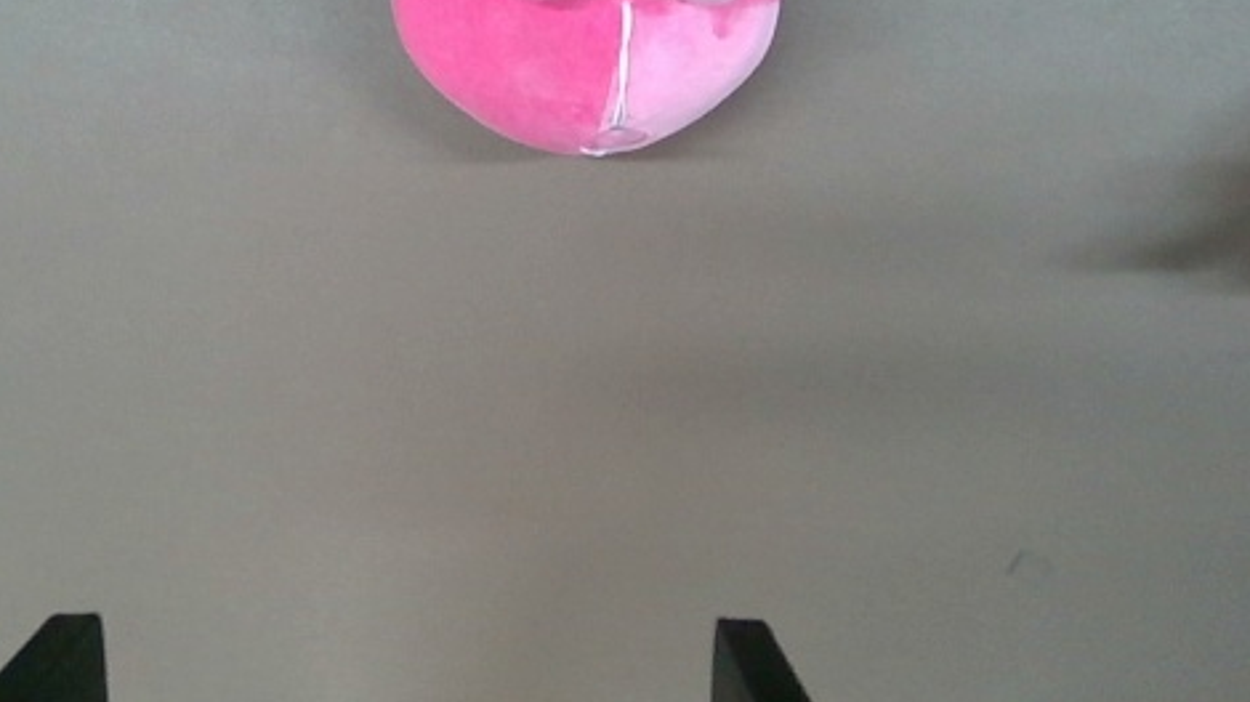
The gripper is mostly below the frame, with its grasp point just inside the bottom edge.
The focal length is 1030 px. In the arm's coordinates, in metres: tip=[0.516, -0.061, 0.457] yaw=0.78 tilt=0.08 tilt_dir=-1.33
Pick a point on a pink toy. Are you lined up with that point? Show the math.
Pink toy: at (573, 41)
Spot straight below the gripper: (487, 275)
Gap right in the picture ≈ 0.044 m
Gap up in the picture ≈ 0.125 m
Picture right, in the arm's axes = (cos(yaw), sin(yaw)) = (cos(0.78), sin(0.78)) = (0.711, 0.703)
Picture up, in the arm's axes = (-sin(yaw), cos(yaw)) = (-0.703, 0.711)
Move = gap right × picture right + gap up × picture up = 0.044 × (0.711, 0.703) + 0.125 × (-0.703, 0.711) = (-0.057, 0.120) m
New position = tip + move = (0.516, -0.061) + (-0.057, 0.120) = (0.459, 0.059) m
Length of the move = √((-0.057)² + 0.120²) = 0.133 m
Lined up (within 0.02 m)? 0.133 ≥ 0.02, so no
